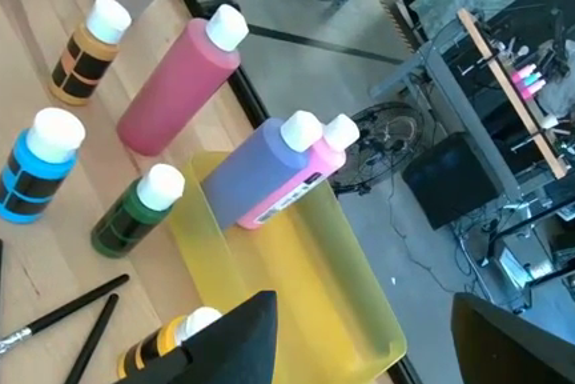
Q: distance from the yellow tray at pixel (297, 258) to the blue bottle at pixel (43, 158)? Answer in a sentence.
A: The estimated distance from the blue bottle at pixel (43, 158) to the yellow tray at pixel (297, 258) is 29.6 cm.
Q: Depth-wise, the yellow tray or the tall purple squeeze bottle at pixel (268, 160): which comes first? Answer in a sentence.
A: From the camera's viewpoint, the closer of the yellow tray and the tall purple squeeze bottle at pixel (268, 160) is the tall purple squeeze bottle.
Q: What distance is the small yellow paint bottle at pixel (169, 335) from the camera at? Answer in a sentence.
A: The distance between the camera and the small yellow paint bottle at pixel (169, 335) comes out to 27.8 cm.
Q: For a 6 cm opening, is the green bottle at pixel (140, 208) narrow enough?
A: yes
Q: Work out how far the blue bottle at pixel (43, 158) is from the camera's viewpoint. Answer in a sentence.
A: The distance between the camera and the blue bottle at pixel (43, 158) comes out to 26.4 cm.
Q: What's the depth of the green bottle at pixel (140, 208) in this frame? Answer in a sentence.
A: Seen from the camera, the green bottle at pixel (140, 208) lies at a depth of 30.6 cm.
